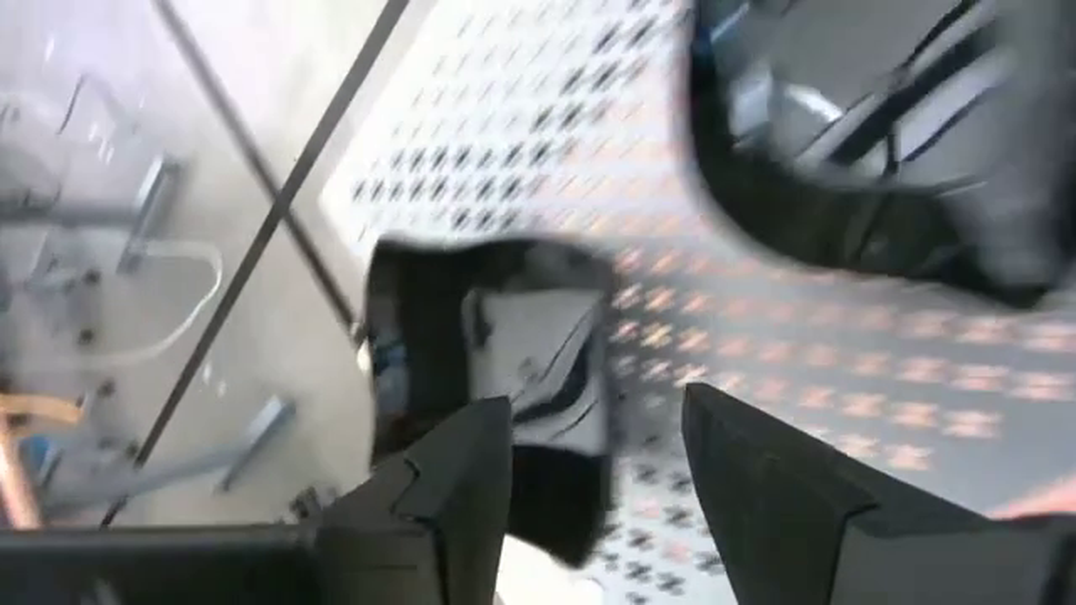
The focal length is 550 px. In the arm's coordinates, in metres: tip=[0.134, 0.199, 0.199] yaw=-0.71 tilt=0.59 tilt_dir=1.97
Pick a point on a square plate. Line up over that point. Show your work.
Square plate: pixel (505, 336)
Where the gripper would land: (690, 351)
Gap right in the picture ≈ -0.063 m
Gap up in the picture ≈ 0.001 m
Picture right, in the arm's axes = (cos(yaw), sin(yaw)) = (cos(-0.71), sin(-0.71)) = (0.758, -0.652)
Picture up, in the arm's axes = (-sin(yaw), cos(yaw)) = (0.652, 0.758)
Move = gap right · picture right + gap up · picture up = -0.063 · (0.758, -0.652) + 0.001 · (0.652, 0.758) = (-0.047, 0.042) m
New position = tip + move = (0.134, 0.199) + (-0.047, 0.042) = (0.087, 0.241) m
Length of the move = √((-0.047)² + 0.042²) = 0.063 m
Lined up before moving (within 0.02 m)? 0.063 ≥ 0.02, so no
